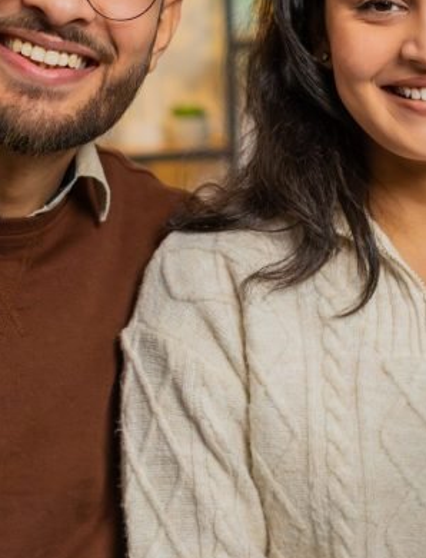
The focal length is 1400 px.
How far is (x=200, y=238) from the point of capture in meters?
1.73

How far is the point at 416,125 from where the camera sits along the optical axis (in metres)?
1.61

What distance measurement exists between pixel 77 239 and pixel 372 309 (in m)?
0.37

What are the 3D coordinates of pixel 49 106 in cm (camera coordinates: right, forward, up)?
(-19, 163, 20)

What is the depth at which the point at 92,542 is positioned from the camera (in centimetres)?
165

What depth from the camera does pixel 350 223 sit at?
66.8 inches

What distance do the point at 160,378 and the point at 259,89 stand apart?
1.40ft

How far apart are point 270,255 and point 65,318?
26cm

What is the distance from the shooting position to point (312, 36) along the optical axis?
1.78 m

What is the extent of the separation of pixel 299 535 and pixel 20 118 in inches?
22.8

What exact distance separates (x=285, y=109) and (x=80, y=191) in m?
0.29

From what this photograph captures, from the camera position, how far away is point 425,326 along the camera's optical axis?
5.36 feet

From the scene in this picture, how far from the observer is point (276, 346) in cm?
163

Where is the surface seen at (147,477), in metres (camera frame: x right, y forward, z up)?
(-0.08, 1.63, -0.23)

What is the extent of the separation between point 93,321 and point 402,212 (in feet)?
1.32

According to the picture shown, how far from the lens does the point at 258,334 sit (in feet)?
5.36

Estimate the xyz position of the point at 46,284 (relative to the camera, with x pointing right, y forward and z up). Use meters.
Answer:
(-0.20, 1.65, -0.01)

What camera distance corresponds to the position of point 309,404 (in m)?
1.61
